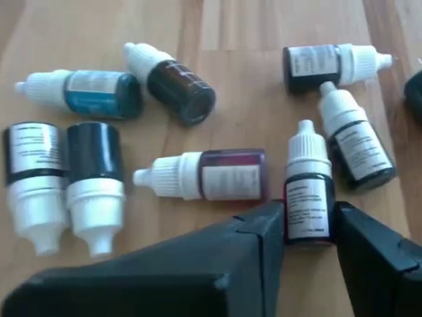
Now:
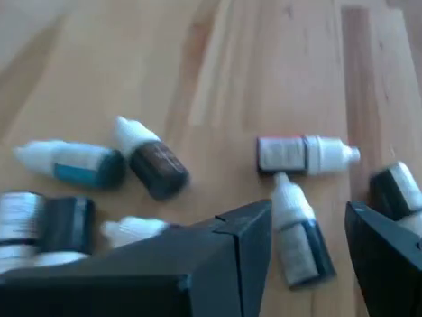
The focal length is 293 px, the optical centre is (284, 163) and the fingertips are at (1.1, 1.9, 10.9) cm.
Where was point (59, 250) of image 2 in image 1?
[91, 178]
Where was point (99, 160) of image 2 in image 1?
[115, 82]
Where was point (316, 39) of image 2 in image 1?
out of view
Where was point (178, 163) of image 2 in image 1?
[201, 80]
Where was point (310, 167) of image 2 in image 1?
[344, 74]
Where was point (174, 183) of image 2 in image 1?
[201, 102]
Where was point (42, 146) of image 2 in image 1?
[45, 77]
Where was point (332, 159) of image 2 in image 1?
[365, 65]
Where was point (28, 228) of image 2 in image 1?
[50, 159]
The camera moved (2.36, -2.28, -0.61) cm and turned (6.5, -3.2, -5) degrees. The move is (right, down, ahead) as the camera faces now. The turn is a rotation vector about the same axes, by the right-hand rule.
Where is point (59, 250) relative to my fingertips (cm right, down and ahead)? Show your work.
Same point in image 1: (91, 178)
Lens distortion: small
With the camera's turn undone = (91, 178) rotated by (-6.5, 3.2, 5) degrees = (110, 195)
Parallax in y = 195 - 250 = -55 px
Pixels from centre = 195 - 163 = 32 px
Depth = (focal length * move down - pixels from centre * move ahead) / parallax = (293 * (-2.28) - 32 * (-0.61)) / (-55) = (-668.04 - (-19.52)) / (-55) = -648.52 / (-55) = 11.8 cm
Right of the camera: about -9.2 cm
Down from the camera: about 3.6 cm
Offset = (right, down, depth) - fingertips = (-9.2, 3.6, 11.8) - (1.1, 1.9, 10.9) = (-10.3, 1.7, 0.9) cm
Would the fingertips close on that exact spot? no
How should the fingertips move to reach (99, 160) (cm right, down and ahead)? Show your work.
Same point in image 1: (115, 82)
Lens distortion: small
With the camera's turn undone = (115, 82) rotated by (-6.5, 3.2, 5) degrees = (146, 106)
Parallax in y = 106 - 160 = -54 px
Pixels from centre = 106 - 163 = -57 px
Depth = (focal length * move down - pixels from centre * move ahead) / parallax = (293 * (-2.28) - (-57) * (-0.61)) / (-54) = (-668.04 - 34.77) / (-54) = -702.81 / (-54) = 13.0 cm
Right of the camera = (x - centre x) * depth / focal length = (99 - 284) * 13.0 / 293 = -8.2 cm
Down from the camera = (y - centre y) * depth / focal length = (160 - 163) * 13.0 / 293 = -0.1 cm
Offset = (right, down, depth) - fingertips = (-8.2, -0.1, 13.0) - (1.1, 1.9, 10.9) = (-9.3, -2.0, 2.1) cm
Would the fingertips close on that exact spot? no
